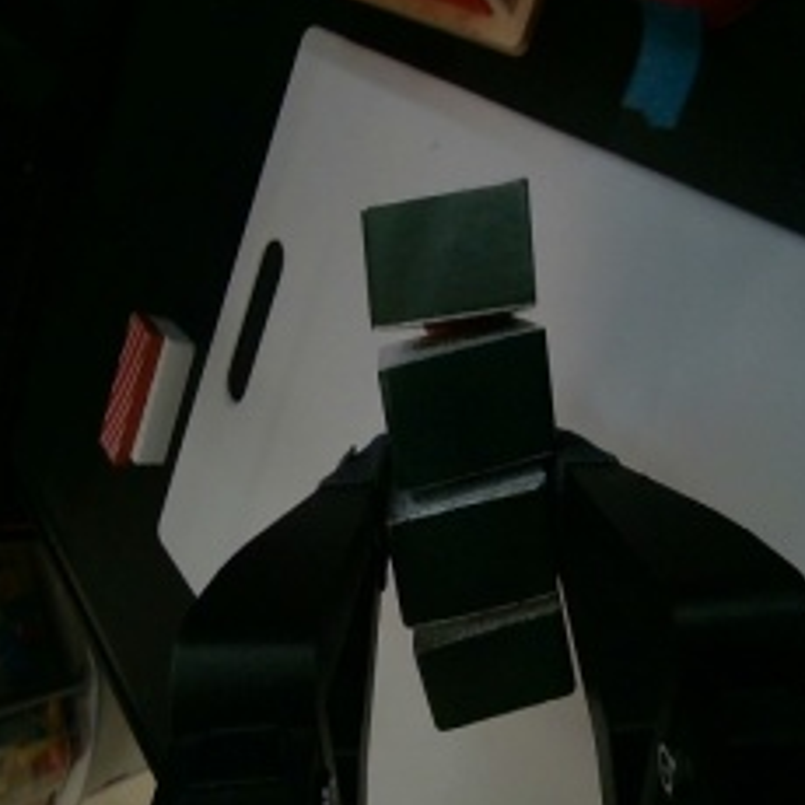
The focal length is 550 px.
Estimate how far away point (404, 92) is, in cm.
29.7
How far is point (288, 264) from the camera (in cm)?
33.7
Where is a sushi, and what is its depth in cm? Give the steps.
Position in the image: (463, 400)
Edge pixels: (385, 426), (549, 387)
Span in the image = √((549 − 385)² + (426 − 387)²) = 169 px
True span ≈ 3.3 cm
Depth = focal length × true span ÷ span in the image = 550 × 3.3 ÷ 169 = 10.7 cm
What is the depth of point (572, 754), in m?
0.220
